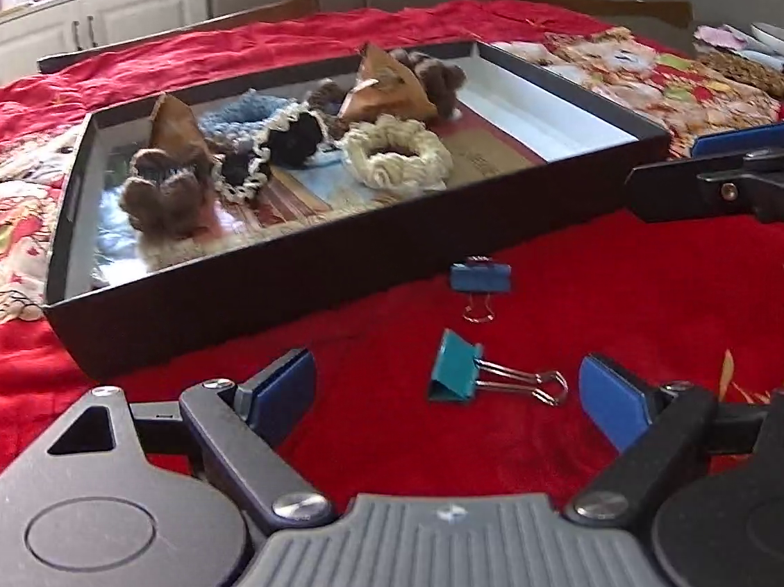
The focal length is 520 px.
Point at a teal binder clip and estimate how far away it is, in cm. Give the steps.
Position in the image: (457, 368)
Endpoints: (435, 363), (563, 400)
Apparent size = √((563 - 435)² + (400 - 363)²) = 133 px
Real size ≈ 4.8 cm
Depth = focal length · real size / apparent size = 520 · 4.8 / 133 = 18.8 cm
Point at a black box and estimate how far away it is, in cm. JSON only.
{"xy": [210, 300], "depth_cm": 17.8}
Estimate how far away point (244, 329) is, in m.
0.193
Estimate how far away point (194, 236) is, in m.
0.237
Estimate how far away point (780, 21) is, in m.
0.843
